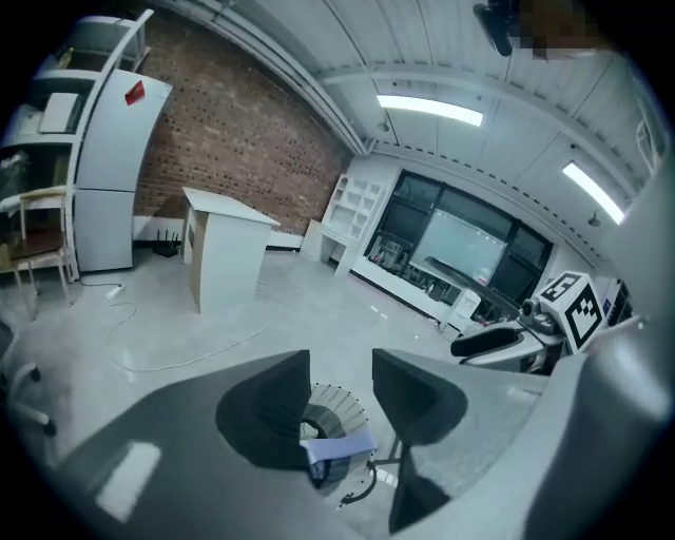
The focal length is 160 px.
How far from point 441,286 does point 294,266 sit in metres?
2.64

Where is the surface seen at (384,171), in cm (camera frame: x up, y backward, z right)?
(209.7, -289.4, 92.5)

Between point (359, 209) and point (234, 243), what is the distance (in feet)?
8.25

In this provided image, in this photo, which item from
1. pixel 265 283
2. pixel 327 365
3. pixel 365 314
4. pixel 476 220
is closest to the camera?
pixel 327 365

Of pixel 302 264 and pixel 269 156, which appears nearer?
pixel 269 156

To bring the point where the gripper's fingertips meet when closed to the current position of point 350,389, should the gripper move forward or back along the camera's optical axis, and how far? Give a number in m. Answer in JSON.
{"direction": "forward", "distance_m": 0.775}

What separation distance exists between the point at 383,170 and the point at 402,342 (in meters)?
3.19

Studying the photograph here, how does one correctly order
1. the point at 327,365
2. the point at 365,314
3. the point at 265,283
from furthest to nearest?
1. the point at 365,314
2. the point at 265,283
3. the point at 327,365

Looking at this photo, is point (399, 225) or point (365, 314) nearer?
point (365, 314)

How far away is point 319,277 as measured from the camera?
96.99 inches

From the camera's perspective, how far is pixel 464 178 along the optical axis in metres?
2.13

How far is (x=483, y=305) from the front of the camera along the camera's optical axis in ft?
8.09

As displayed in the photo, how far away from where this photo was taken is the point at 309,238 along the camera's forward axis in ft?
10.15

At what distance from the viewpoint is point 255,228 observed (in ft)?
3.22

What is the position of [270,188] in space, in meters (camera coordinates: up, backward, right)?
(1.283, -2.133, -1.050)

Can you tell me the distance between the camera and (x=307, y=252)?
315.8 cm

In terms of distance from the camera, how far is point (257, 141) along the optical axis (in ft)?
5.19

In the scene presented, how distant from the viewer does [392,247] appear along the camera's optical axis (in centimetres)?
333.8

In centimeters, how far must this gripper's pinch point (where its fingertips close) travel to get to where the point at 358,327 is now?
161.4

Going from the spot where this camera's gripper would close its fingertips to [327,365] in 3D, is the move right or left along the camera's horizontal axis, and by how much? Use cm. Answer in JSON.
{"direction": "left", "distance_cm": 9.3}

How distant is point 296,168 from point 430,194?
2647 millimetres

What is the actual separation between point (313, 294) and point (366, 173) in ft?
9.28

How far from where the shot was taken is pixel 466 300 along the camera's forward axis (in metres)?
2.16

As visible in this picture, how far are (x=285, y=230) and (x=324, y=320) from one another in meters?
1.99

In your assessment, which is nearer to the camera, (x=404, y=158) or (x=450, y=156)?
(x=450, y=156)

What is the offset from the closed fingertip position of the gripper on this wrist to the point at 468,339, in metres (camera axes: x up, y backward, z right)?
(-0.046, -0.077, 0.183)

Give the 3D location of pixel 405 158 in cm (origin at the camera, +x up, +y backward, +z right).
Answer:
(223.6, -258.7, 129.0)
